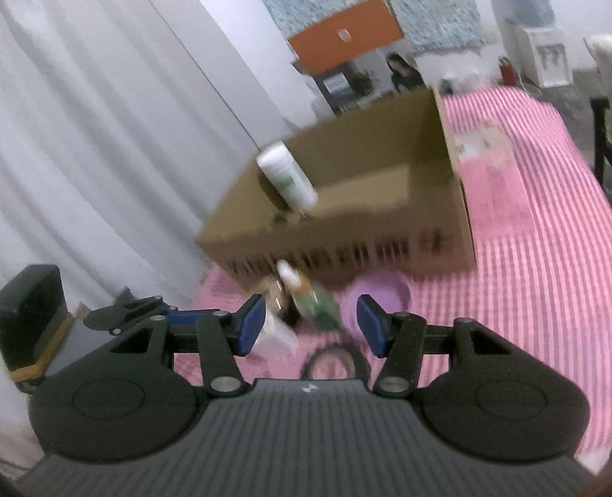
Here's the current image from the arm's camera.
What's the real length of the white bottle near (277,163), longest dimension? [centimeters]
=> 12.4 centimeters
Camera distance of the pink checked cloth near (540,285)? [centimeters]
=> 19.6 centimeters
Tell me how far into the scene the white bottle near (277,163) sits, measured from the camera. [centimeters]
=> 42.2 centimeters
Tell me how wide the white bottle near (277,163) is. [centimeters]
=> 5.0 centimeters
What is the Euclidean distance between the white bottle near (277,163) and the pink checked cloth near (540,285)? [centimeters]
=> 37.9 centimeters
